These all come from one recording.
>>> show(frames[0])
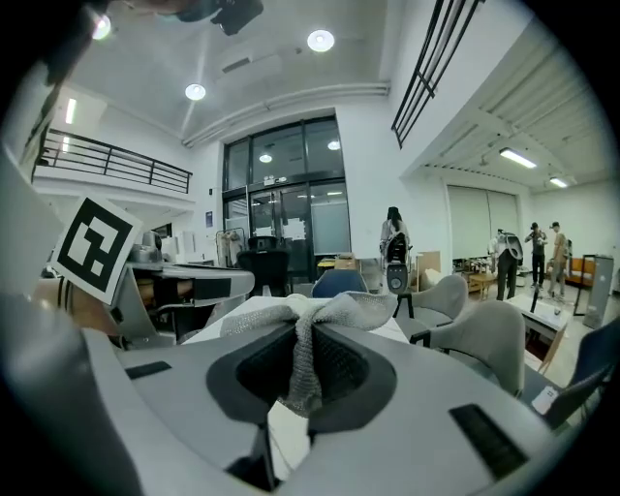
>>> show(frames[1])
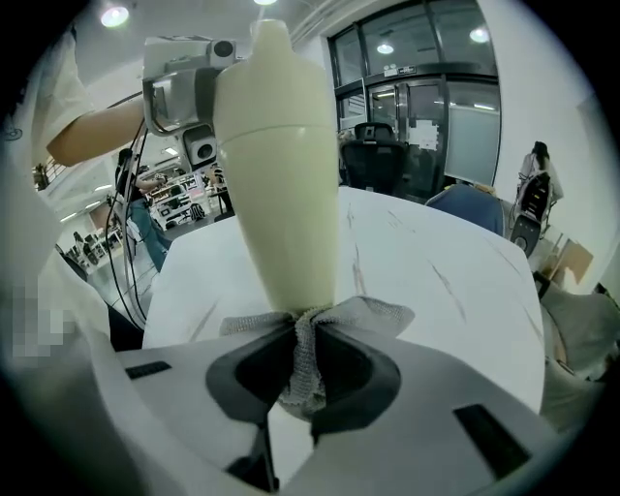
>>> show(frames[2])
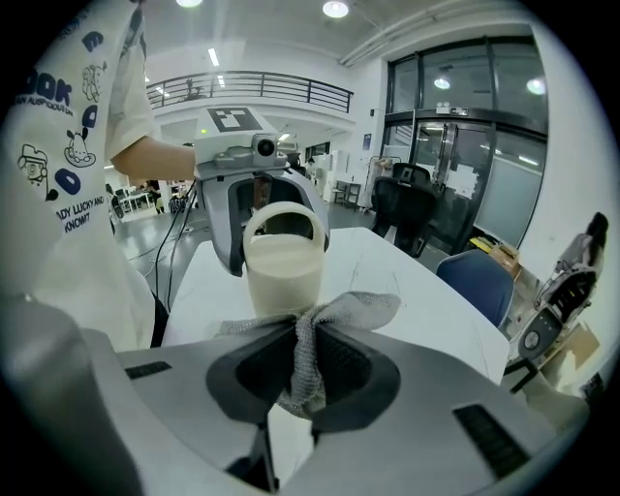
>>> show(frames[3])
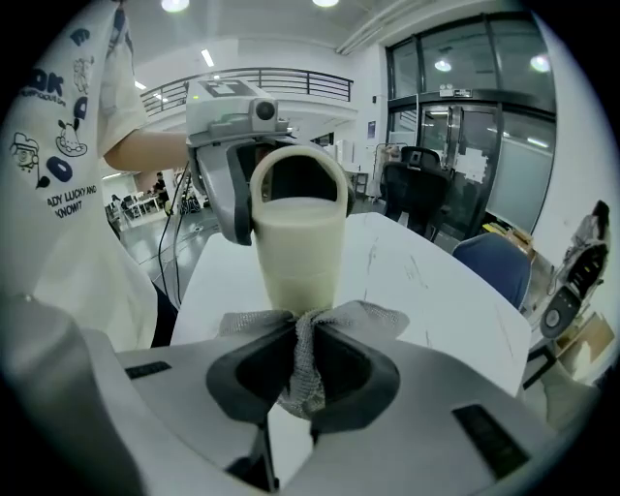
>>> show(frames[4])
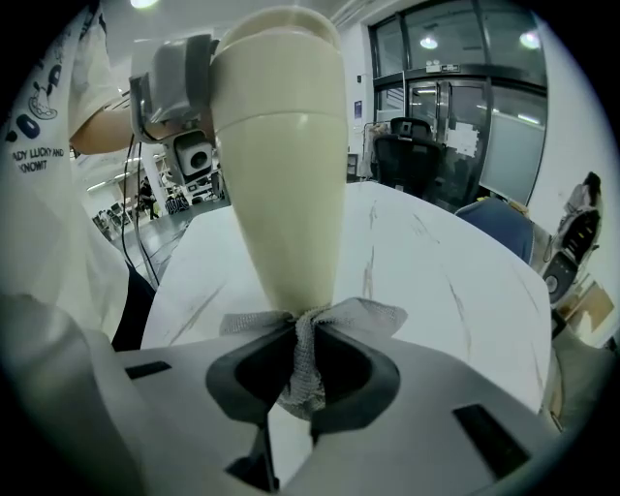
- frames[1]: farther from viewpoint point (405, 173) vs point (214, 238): point (405, 173)
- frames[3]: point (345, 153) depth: 3.75 m
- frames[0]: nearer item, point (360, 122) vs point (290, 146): point (360, 122)
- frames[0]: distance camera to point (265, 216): 3.64 m
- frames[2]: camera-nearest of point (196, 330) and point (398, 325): point (196, 330)
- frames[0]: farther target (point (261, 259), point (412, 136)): point (412, 136)
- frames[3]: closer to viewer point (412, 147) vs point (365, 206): point (412, 147)
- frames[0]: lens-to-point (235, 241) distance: 3.41 m
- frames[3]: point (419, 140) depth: 2.14 m
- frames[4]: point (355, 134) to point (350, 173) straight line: 1.05 m
